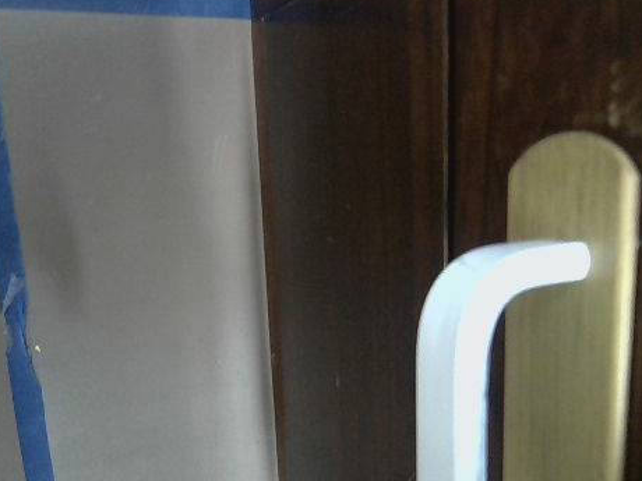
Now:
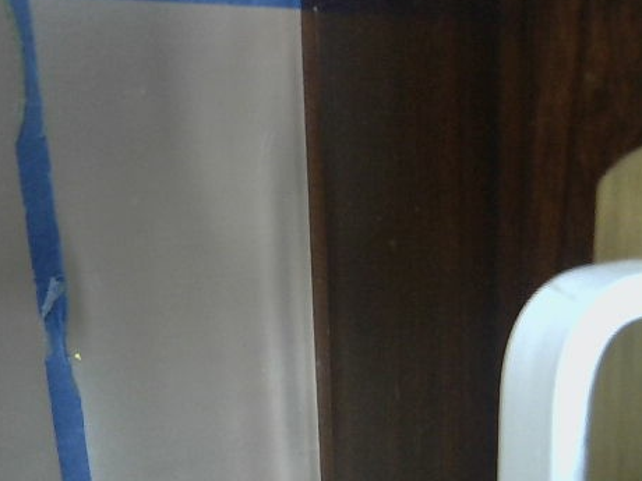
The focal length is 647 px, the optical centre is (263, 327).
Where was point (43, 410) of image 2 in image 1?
[5, 399]
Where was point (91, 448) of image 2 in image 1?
[52, 436]
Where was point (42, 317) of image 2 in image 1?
[3, 310]
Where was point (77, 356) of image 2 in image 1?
[37, 348]
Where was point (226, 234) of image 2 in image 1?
[181, 233]
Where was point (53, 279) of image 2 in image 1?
[13, 275]
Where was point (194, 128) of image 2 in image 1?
[149, 133]
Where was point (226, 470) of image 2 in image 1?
[184, 458]
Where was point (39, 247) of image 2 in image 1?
[0, 245]
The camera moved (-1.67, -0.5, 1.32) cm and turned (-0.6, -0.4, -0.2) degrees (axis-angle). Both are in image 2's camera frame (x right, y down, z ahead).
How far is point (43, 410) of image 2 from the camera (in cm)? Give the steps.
In image 1: (5, 399)
Lens distortion: small
With the camera's turn undone = (5, 399) rotated by (0.6, 0.4, 0.2) degrees = (10, 391)
Shift in x = 10 - 43 = -33 px
Pixels from centre = 10 - 263 = -253 px
Depth = (focal length * move right - pixels from centre * move ahead) / shift = (647 * (-1.67) - (-253) * 1.32) / (-33) = (-1080.49 - (-333.96)) / (-33) = -746.53 / (-33) = 22.6 cm
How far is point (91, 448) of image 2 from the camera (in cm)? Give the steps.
In image 1: (52, 436)
Lens distortion: small
With the camera's turn undone = (52, 436) rotated by (0.6, 0.4, 0.2) degrees = (57, 428)
Shift in x = 57 - 91 = -34 px
Pixels from centre = 57 - 263 = -206 px
Depth = (focal length * move right - pixels from centre * move ahead) / shift = (647 * (-1.67) - (-206) * 1.32) / (-34) = (-1080.49 - (-271.92)) / (-34) = -808.57 / (-34) = 23.8 cm
